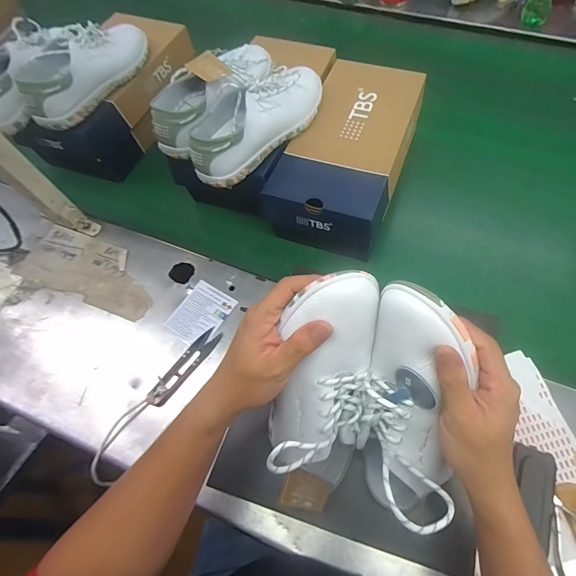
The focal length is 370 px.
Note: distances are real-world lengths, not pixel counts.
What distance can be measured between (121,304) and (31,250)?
21.7cm

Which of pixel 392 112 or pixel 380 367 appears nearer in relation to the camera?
pixel 380 367

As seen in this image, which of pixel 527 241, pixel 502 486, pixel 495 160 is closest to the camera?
pixel 502 486

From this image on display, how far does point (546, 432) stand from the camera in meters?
0.436

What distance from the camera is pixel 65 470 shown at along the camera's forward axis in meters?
0.866

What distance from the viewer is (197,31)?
1.107 meters

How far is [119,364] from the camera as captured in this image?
0.579 meters

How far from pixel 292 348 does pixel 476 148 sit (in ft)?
2.007

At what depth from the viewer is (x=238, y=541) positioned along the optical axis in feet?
1.877

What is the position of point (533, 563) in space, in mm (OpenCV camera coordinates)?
(178, 196, 263)

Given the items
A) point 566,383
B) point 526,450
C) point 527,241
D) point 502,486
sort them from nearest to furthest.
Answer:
1. point 502,486
2. point 526,450
3. point 566,383
4. point 527,241

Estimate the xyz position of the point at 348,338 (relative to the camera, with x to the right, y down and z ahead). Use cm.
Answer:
(5.1, 3.9, 29.9)

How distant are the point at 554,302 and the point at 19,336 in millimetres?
807

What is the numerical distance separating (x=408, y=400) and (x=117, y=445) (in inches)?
16.32

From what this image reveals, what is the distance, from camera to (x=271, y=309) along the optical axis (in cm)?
31.0

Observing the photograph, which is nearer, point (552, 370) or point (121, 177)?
point (552, 370)

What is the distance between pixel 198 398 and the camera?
1.100 feet

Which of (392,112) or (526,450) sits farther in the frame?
(392,112)

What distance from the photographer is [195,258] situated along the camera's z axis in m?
0.639

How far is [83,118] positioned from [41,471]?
2.166ft

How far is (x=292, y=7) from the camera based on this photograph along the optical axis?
37.94 inches

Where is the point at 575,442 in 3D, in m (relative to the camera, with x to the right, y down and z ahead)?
(0.354, 0.188, 0.425)
